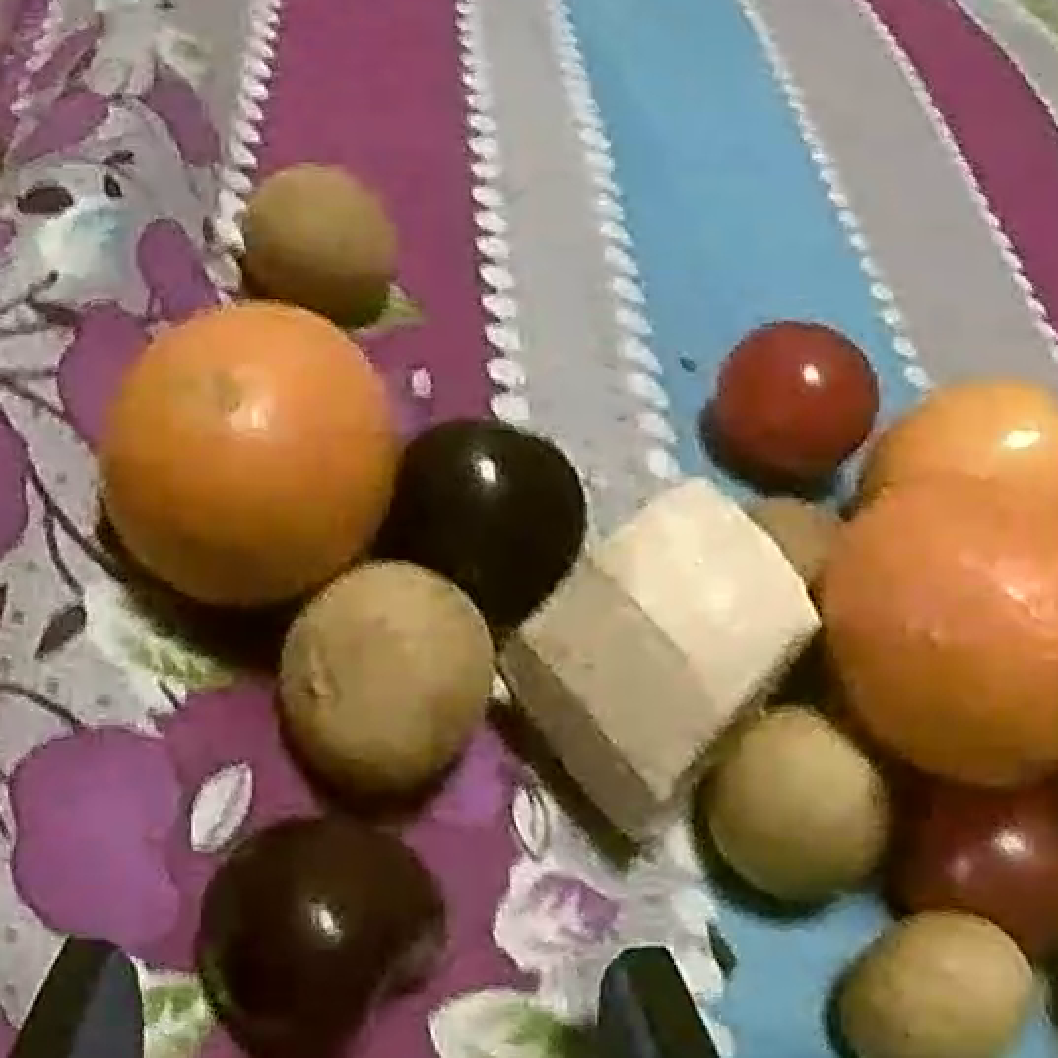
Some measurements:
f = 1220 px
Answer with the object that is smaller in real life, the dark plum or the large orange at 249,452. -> dark plum
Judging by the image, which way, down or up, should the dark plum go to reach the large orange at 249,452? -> up
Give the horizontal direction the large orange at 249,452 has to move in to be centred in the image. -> right
